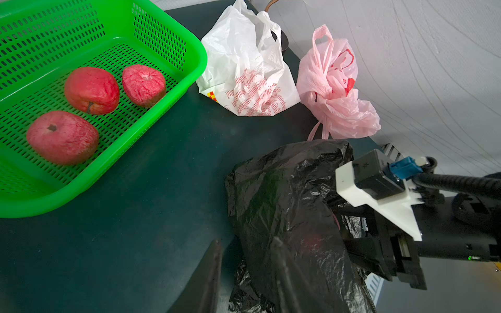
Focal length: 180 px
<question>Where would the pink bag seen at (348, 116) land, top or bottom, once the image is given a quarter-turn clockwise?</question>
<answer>bottom</answer>
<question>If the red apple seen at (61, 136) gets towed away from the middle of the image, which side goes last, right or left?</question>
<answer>right</answer>
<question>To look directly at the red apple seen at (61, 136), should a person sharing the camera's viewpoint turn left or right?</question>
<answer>left</answer>
